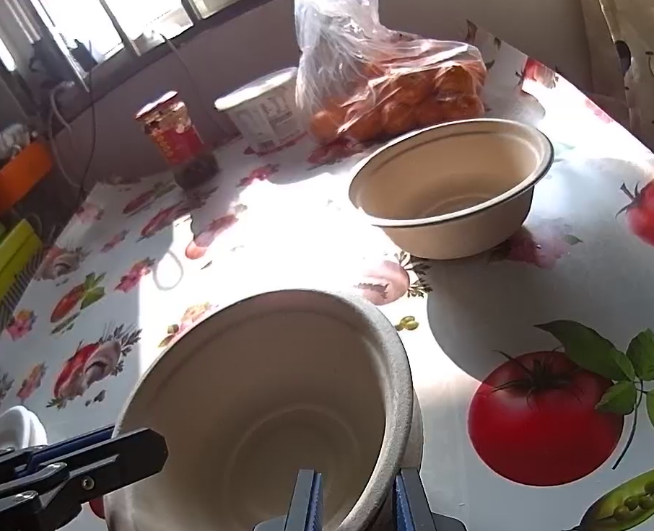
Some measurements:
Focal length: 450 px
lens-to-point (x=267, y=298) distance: 0.19 m.
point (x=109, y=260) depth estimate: 0.55 m.
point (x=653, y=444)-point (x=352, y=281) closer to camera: Point (x=653, y=444).
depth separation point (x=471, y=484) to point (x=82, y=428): 0.14 m.
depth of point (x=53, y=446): 0.15 m.
